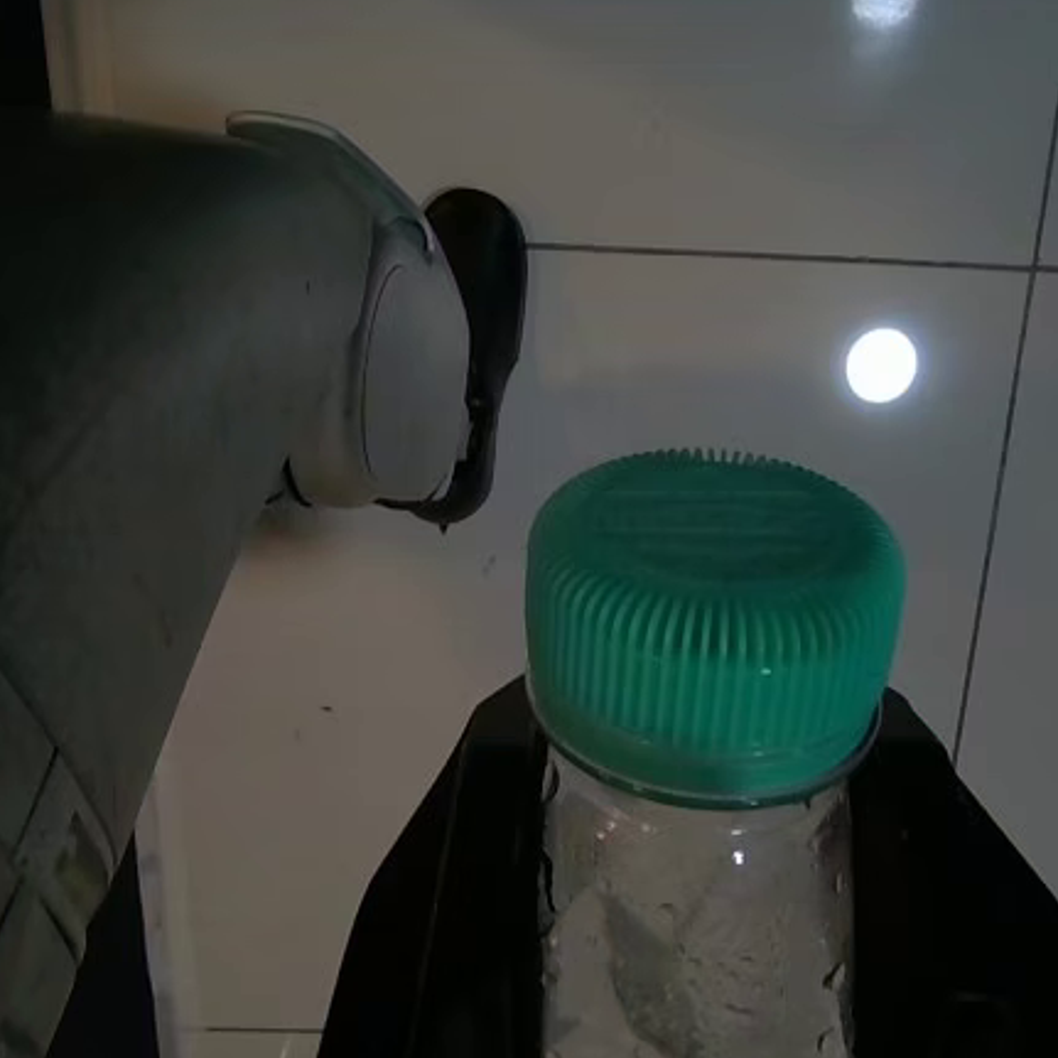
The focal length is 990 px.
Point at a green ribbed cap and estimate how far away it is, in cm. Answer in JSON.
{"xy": [718, 597], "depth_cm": 6.8}
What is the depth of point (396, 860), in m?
0.078
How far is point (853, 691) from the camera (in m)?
0.070
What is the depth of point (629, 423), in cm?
60.2
